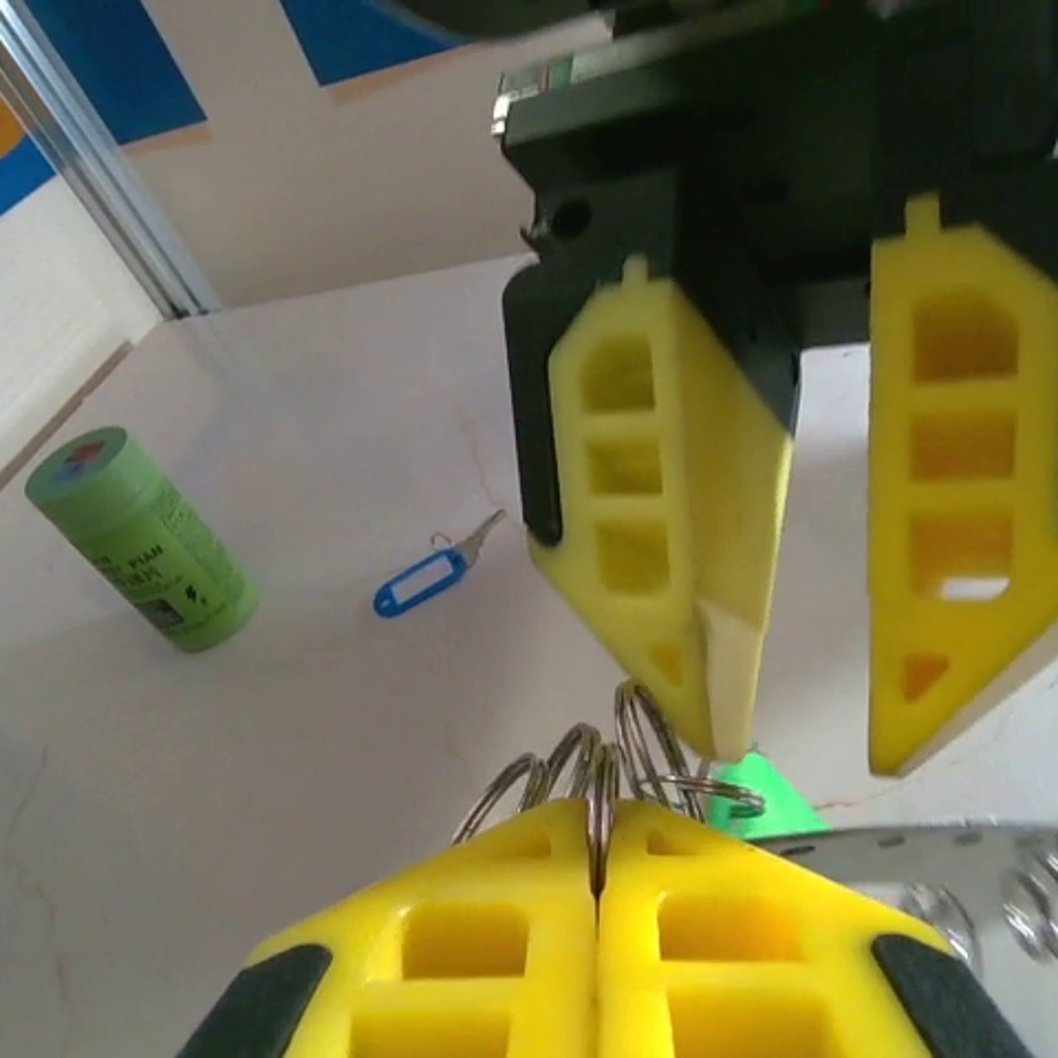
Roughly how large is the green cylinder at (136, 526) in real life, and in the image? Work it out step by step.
Real size: about 11.4 cm
Edge pixels: (59, 448), (237, 629)
Size in pixels = sqrt((237 - 59)^2 + (629 - 448)^2) = 254 px
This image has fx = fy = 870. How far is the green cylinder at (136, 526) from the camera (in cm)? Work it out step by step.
Depth = focal length * real size / size in pixels = 870 * 11.4 / 254 = 39.0 cm
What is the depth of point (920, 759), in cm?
10.2
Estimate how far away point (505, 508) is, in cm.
43.6
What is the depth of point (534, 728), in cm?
33.5
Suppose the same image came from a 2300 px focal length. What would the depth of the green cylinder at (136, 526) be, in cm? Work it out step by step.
Depth = focal length * real size / size in pixels = 2300 * 11.4 / 254 = 103.2 cm
